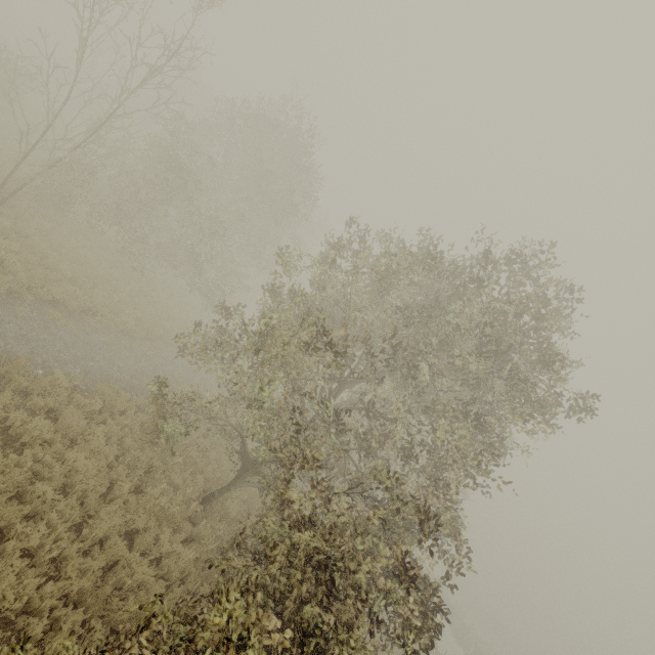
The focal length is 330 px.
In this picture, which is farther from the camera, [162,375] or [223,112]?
[223,112]

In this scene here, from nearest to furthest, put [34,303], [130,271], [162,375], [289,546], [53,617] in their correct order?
[289,546], [53,617], [34,303], [162,375], [130,271]

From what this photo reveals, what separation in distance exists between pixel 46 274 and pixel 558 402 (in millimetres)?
16978

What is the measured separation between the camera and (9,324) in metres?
9.34

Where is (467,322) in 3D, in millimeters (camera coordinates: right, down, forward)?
(3256, -107, 7633)

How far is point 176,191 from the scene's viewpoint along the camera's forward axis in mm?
18297

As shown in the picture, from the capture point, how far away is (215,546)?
988cm

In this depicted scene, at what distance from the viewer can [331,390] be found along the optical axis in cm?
996

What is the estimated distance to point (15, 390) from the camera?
8.13 metres

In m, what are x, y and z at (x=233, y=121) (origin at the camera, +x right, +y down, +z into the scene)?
(-5.83, -12.83, 20.38)

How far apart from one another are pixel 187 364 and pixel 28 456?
11883 millimetres

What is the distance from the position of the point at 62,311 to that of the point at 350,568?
501 inches

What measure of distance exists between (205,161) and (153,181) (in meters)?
5.30

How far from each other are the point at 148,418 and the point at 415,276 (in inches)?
403

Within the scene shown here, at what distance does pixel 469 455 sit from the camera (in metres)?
7.03

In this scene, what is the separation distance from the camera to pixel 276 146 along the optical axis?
20781mm

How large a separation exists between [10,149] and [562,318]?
943 inches

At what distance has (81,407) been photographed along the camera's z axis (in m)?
9.64

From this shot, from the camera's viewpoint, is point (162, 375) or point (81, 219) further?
point (81, 219)

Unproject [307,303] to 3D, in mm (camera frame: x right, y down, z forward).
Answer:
(-582, -701, 9547)

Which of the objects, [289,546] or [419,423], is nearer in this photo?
[289,546]

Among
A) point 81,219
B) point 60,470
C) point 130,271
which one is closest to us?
point 60,470

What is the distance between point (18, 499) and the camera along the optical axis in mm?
6605
